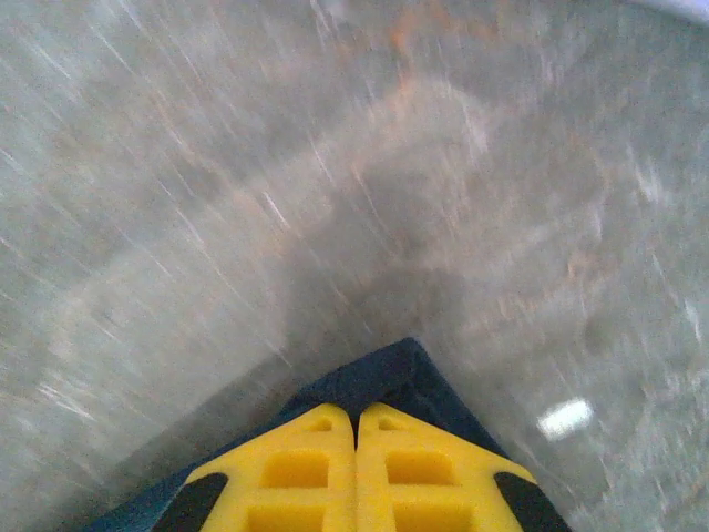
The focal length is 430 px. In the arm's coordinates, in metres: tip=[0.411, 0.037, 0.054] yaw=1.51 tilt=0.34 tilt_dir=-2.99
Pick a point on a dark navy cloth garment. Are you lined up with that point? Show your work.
Dark navy cloth garment: pixel (397, 376)
Where the gripper would land: (366, 390)
Gap right in the picture ≈ 0.008 m
Gap up in the picture ≈ 0.001 m
Picture right, in the arm's axes = (cos(yaw), sin(yaw)) = (cos(1.51), sin(1.51)) = (0.061, 0.998)
Picture up, in the arm's axes = (-sin(yaw), cos(yaw)) = (-0.998, 0.061)
Move = gap right × picture right + gap up × picture up = 0.008 × (0.061, 0.998) + 0.001 × (-0.998, 0.061) = (-0.001, 0.008) m
New position = tip + move = (0.411, 0.037) + (-0.001, 0.008) = (0.410, 0.045) m
Distance to move = √((-0.001)² + 0.008²) = 0.008 m
Lined up (within 0.02 m)? 0.008 < 0.02, so yes
